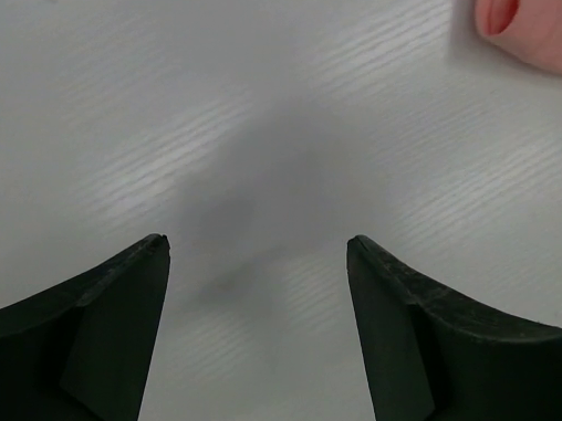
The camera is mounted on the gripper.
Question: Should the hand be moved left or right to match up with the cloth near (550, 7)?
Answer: For the cloth near (550, 7), it's right.

